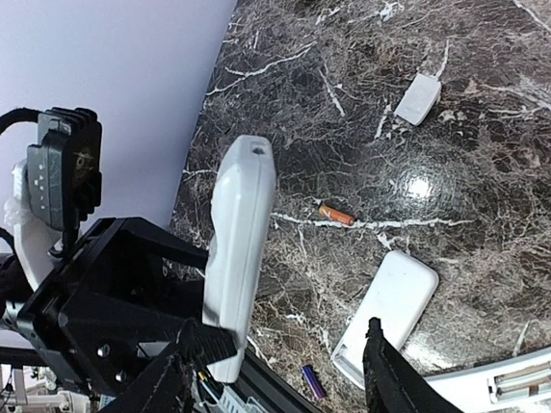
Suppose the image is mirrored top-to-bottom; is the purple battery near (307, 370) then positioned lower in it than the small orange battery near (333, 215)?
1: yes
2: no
2
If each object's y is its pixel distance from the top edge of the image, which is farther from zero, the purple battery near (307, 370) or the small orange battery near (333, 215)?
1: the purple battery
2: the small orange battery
1
